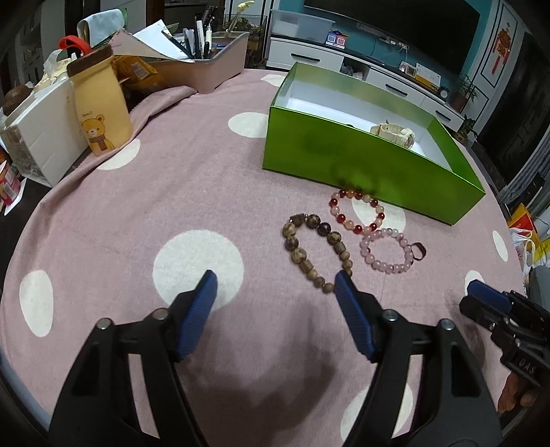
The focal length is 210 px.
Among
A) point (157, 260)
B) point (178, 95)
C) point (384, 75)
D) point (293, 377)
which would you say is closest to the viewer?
point (293, 377)

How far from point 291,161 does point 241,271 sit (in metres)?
0.12

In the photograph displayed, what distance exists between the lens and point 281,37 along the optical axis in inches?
47.56

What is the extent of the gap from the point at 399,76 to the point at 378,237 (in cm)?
188.4

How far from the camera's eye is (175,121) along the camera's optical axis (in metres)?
0.25

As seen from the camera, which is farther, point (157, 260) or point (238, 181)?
point (238, 181)

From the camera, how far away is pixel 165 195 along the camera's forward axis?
0.597 feet

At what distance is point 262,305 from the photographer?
0.467ft

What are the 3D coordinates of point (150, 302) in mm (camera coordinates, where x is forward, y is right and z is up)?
(128, -92, -62)

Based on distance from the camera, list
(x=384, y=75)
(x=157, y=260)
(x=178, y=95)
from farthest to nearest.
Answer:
(x=384, y=75) > (x=178, y=95) > (x=157, y=260)

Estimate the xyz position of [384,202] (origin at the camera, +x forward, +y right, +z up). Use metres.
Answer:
(0.220, 0.126, 0.018)

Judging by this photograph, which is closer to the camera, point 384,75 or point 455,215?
point 455,215

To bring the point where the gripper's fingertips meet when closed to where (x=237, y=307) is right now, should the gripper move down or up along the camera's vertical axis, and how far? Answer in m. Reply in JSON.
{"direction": "down", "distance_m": 0.029}

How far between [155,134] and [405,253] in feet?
1.08

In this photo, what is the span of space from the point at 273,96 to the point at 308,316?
34.7 cm

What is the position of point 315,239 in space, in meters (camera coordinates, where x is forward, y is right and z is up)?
(0.181, 0.035, -0.018)

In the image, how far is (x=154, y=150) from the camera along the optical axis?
0.706 ft

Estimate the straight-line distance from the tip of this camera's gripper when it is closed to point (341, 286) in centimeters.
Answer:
4.4

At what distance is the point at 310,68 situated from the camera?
0.910ft

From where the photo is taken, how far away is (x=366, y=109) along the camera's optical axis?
1.028 feet

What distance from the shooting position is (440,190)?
0.18 metres

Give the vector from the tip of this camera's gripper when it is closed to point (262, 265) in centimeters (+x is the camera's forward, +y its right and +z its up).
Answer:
(3.0, -0.9, -0.2)

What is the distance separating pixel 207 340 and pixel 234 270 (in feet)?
0.19

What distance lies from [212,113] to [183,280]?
238 mm

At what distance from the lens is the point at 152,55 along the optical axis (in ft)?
0.68

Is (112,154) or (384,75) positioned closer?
(112,154)

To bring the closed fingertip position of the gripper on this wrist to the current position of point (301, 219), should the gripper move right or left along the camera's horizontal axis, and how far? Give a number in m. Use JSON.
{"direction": "right", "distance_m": 0.023}
